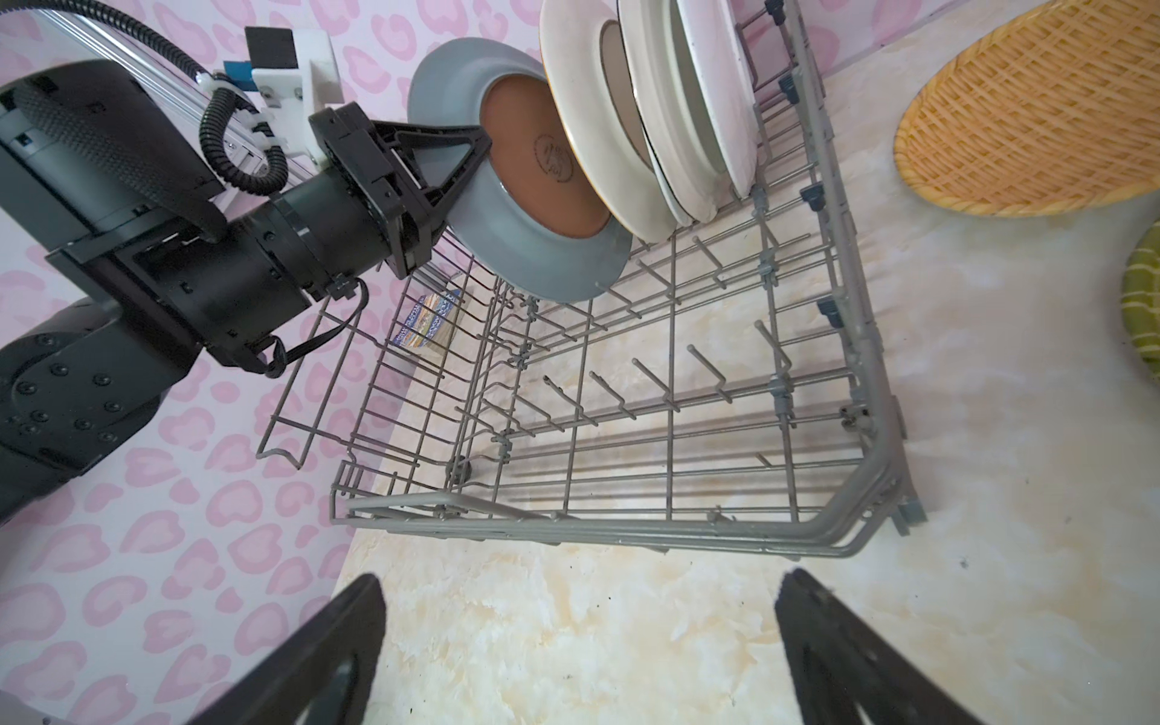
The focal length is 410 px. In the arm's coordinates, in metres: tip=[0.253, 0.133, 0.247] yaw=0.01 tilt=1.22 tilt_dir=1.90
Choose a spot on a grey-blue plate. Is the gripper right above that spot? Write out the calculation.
Grey-blue plate: pixel (562, 267)
Spot straight below the gripper: (833, 646)
Offset right in the picture ~ -0.082 m
Offset up in the picture ~ 0.238 m
Picture right, in the arm's axes = (cos(yaw), sin(yaw)) = (cos(0.01), sin(0.01)) = (1.000, 0.010)
Picture up, in the arm's axes = (-sin(yaw), cos(yaw)) = (-0.010, 1.000)
Move = offset right * picture right + offset up * picture up = -0.082 * (1.000, 0.010) + 0.238 * (-0.010, 1.000) = (-0.084, 0.237) m
Goal = tip + move = (0.253, 0.133) + (-0.084, 0.237) = (0.169, 0.370) m
Distance to move = sqrt((-0.084)**2 + 0.237**2) = 0.251 m
Lined up (within 0.02 m)? 0.251 >= 0.02, so no
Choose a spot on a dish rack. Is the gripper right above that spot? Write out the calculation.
Dish rack: pixel (710, 431)
Spot straight below the gripper: (833, 646)
Offset right in the picture ~ -0.041 m
Offset up in the picture ~ 0.140 m
Picture right, in the arm's axes = (cos(yaw), sin(yaw)) = (cos(0.01), sin(0.01)) = (1.000, 0.010)
Picture up, in the arm's axes = (-sin(yaw), cos(yaw)) = (-0.010, 1.000)
Move = offset right * picture right + offset up * picture up = -0.041 * (1.000, 0.010) + 0.140 * (-0.010, 1.000) = (-0.042, 0.140) m
Goal = tip + move = (0.253, 0.133) + (-0.042, 0.140) = (0.211, 0.273) m
Distance to move = sqrt((-0.042)**2 + 0.140**2) = 0.146 m
Lined up (within 0.02 m)? 0.146 >= 0.02, so no
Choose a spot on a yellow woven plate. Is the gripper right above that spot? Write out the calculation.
Yellow woven plate: pixel (1029, 134)
Spot straight below the gripper: (833, 646)
Offset right in the picture ~ 0.219 m
Offset up in the picture ~ 0.268 m
Picture right, in the arm's axes = (cos(yaw), sin(yaw)) = (cos(0.01), sin(0.01)) = (1.000, 0.010)
Picture up, in the arm's axes = (-sin(yaw), cos(yaw)) = (-0.010, 1.000)
Move = offset right * picture right + offset up * picture up = 0.219 * (1.000, 0.010) + 0.268 * (-0.010, 1.000) = (0.216, 0.270) m
Goal = tip + move = (0.253, 0.133) + (0.216, 0.270) = (0.469, 0.403) m
Distance to move = sqrt(0.216**2 + 0.270**2) = 0.346 m
Lined up (within 0.02 m)? 0.346 >= 0.02, so no
